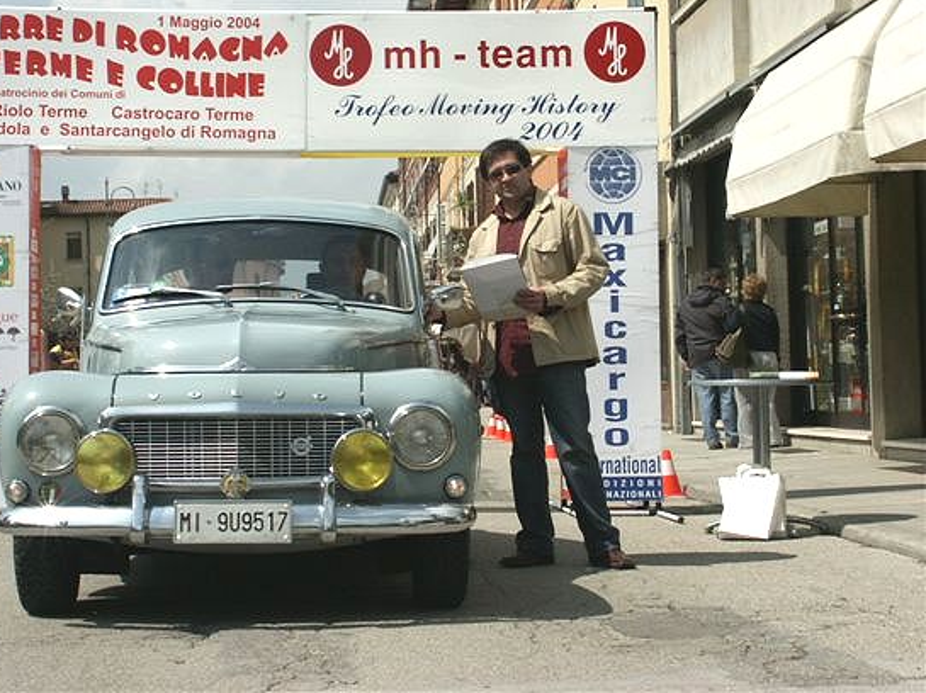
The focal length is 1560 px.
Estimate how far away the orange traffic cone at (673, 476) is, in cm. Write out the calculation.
Endpoints: (664, 449), (682, 498)
True span ≈ 40.1 cm
Span in pixels = √((682 − 664)² + (498 − 449)²) = 52 px
Depth = focal length × true span ÷ span in pixels = 1560 × 40.1 ÷ 52 = 1203.0 cm
